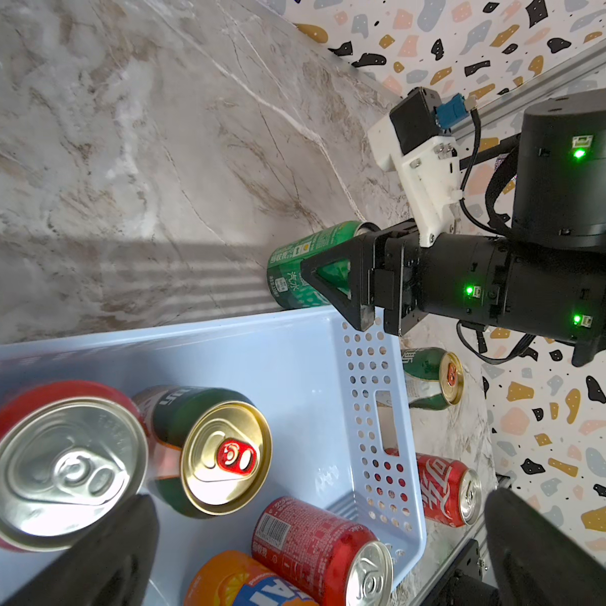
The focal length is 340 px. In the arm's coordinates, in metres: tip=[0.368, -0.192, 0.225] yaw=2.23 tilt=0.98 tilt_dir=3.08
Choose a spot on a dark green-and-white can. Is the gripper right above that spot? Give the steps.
Dark green-and-white can: at (432, 364)
Going straight down, the gripper lands at: (178, 460)
Gap right in the picture ≈ 0.260 m
Gap up in the picture ≈ 0.054 m
Picture right, in the arm's axes = (cos(yaw), sin(yaw)) = (cos(2.23), sin(2.23)) = (-0.612, 0.790)
Picture up, in the arm's axes = (-sin(yaw), cos(yaw)) = (-0.790, -0.612)
Move = gap right × picture right + gap up × picture up = 0.260 × (-0.612, 0.790) + 0.054 × (-0.790, -0.612) = (-0.202, 0.172) m
Target = tip + move = (0.368, -0.192) + (-0.202, 0.172) = (0.166, -0.020) m
Length of the move = √((-0.202)² + 0.172²) = 0.265 m
Lined up (within 0.02 m)? 0.265 ≥ 0.02, so no
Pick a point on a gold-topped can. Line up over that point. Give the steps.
Gold-topped can: at (206, 425)
Going straight down, the gripper lands at: (178, 460)
Gap right in the picture ≈ 0.012 m
Gap up in the picture ≈ 0.014 m
Picture right, in the arm's axes = (cos(yaw), sin(yaw)) = (cos(2.23), sin(2.23)) = (-0.612, 0.790)
Picture up, in the arm's axes = (-sin(yaw), cos(yaw)) = (-0.790, -0.612)
Move = gap right × picture right + gap up × picture up = 0.012 × (-0.612, 0.790) + 0.014 × (-0.790, -0.612) = (-0.018, 0.001) m
Target = tip + move = (0.368, -0.192) + (-0.018, 0.001) = (0.350, -0.191) m
Length of the move = √((-0.018)² + 0.001²) = 0.018 m
Lined up before the move (within 0.02 m)? 0.018 < 0.02, so yes
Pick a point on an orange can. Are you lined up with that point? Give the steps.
Orange can: at (233, 582)
Going straight down, the gripper lands at: (178, 460)
Gap right in the picture ≈ 0.072 m
Gap up in the picture ≈ -0.094 m
Picture right, in the arm's axes = (cos(yaw), sin(yaw)) = (cos(2.23), sin(2.23)) = (-0.612, 0.790)
Picture up, in the arm's axes = (-sin(yaw), cos(yaw)) = (-0.790, -0.612)
Move = gap right × picture right + gap up × picture up = 0.072 × (-0.612, 0.790) + (-0.094) × (-0.790, -0.612) = (0.030, 0.114) m
Target = tip + move = (0.368, -0.192) + (0.030, 0.114) = (0.398, -0.078) m
Length of the move = √(0.030² + 0.114²) = 0.118 m
Lined up (within 0.02 m)? 0.118 ≥ 0.02, so no
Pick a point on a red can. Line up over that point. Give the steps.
Red can: at (323, 552)
Going straight down, the gripper lands at: (178, 460)
Gap right in the picture ≈ 0.121 m
Gap up in the picture ≈ -0.077 m
Picture right, in the arm's axes = (cos(yaw), sin(yaw)) = (cos(2.23), sin(2.23)) = (-0.612, 0.790)
Picture up, in the arm's axes = (-sin(yaw), cos(yaw)) = (-0.790, -0.612)
Move = gap right × picture right + gap up × picture up = 0.121 × (-0.612, 0.790) + (-0.077) × (-0.790, -0.612) = (-0.013, 0.143) m
Target = tip + move = (0.368, -0.192) + (-0.013, 0.143) = (0.355, -0.049) m
Length of the move = √((-0.013)² + 0.143²) = 0.144 m
Lined up before the move (within 0.02 m)? 0.144 ≥ 0.02, so no
